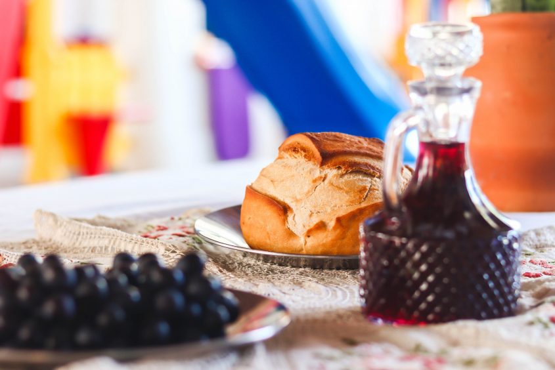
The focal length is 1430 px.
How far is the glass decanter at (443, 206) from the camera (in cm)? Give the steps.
Endpoints: (439, 22), (439, 321)
True size: about 17.9 cm
Size in the image = 321 - 22 = 299 px
Depth = focal length * true size / size in the image = 1430 * 17.9 / 299 = 85.6 cm
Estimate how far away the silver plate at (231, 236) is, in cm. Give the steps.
Endpoints: (216, 210), (354, 269)
True size: about 10.9 cm
Size in the image = sqrt((354 - 216)^2 + (269 - 210)^2) = 150 px
Depth = focal length * true size / size in the image = 1430 * 10.9 / 150 = 103.9 cm
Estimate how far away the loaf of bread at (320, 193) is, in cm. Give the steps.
Endpoints: (241, 203), (382, 202)
True size: about 10.3 cm
Size in the image = sqrt((382 - 241)^2 + (203 - 202)^2) = 141 px
Depth = focal length * true size / size in the image = 1430 * 10.3 / 141 = 104.5 cm
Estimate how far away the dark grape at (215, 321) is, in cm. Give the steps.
Endpoints: (213, 301), (213, 337)
True size: about 2.0 cm
Size in the image = 337 - 301 = 36 px
Depth = focal length * true size / size in the image = 1430 * 2.0 / 36 = 79.4 cm
